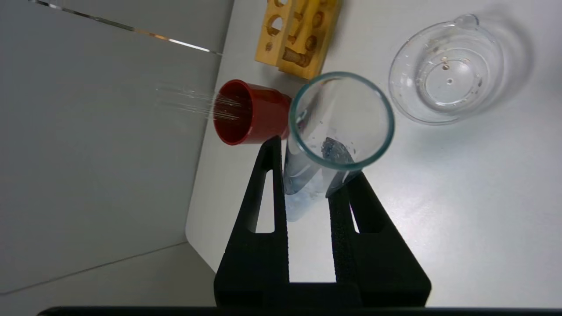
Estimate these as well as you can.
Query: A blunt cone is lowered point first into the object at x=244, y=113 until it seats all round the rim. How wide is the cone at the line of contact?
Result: Roughly 7.4 centimeters.
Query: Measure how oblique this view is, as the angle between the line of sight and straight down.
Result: Roughly 41 degrees.
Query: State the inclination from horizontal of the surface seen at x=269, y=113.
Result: Roughly 84 degrees.
